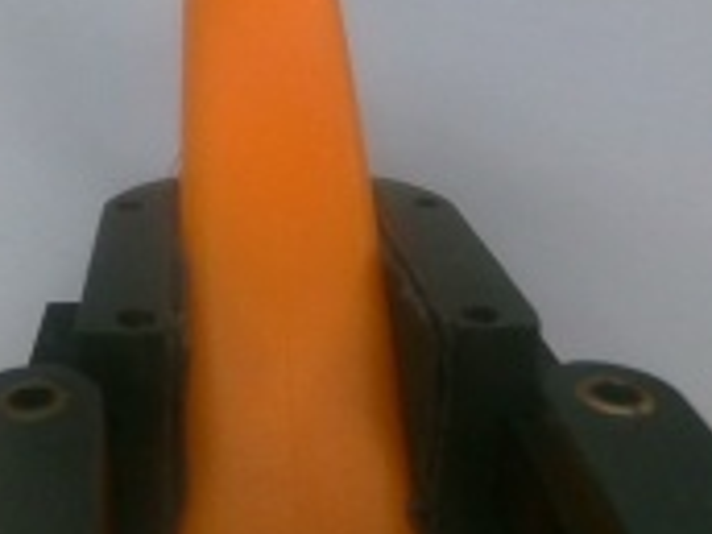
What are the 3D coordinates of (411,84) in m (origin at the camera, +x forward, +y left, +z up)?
(0.206, -0.012, 0.041)

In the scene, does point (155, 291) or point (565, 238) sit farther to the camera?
point (565, 238)

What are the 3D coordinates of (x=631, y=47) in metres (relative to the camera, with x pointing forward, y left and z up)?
(0.227, -0.065, 0.053)

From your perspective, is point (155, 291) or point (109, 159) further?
point (109, 159)

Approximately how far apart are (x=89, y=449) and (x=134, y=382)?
0.01 metres

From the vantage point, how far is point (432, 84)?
207 millimetres

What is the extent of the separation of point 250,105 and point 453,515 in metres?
0.06

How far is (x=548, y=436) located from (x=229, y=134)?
0.06 meters

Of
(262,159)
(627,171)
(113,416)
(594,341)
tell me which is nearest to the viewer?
(113,416)

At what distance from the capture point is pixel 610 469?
6.8 centimetres

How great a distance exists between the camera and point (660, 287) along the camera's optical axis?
7.39 inches

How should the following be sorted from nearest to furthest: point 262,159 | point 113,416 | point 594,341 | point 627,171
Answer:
point 113,416 → point 262,159 → point 594,341 → point 627,171

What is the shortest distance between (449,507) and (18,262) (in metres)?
0.11

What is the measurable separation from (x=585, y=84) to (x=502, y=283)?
0.464 ft

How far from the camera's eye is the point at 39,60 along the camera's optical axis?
18.9cm

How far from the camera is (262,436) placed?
0.279 feet

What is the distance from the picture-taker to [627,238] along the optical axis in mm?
193

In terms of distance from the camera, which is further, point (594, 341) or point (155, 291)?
point (594, 341)

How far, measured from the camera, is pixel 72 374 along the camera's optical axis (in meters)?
0.07

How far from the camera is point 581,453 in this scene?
0.228 ft

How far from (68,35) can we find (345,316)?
0.437ft

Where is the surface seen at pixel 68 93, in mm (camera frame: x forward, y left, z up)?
(186, 62, 38)

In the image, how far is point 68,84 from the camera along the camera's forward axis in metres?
0.19
